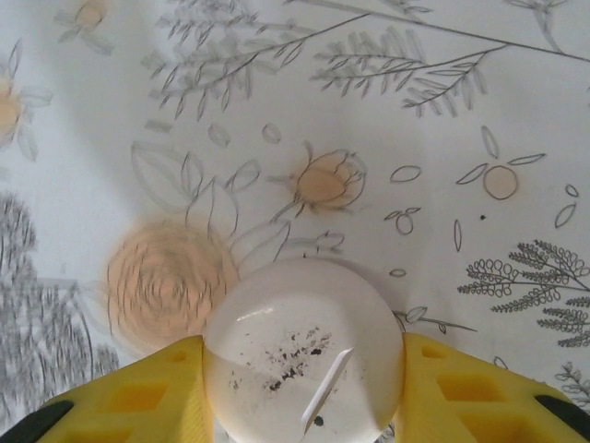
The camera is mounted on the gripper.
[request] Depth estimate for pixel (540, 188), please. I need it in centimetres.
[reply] 10
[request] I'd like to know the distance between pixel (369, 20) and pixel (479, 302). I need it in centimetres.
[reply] 9
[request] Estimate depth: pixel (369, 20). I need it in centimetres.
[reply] 10
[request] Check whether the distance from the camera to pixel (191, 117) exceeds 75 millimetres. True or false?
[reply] true
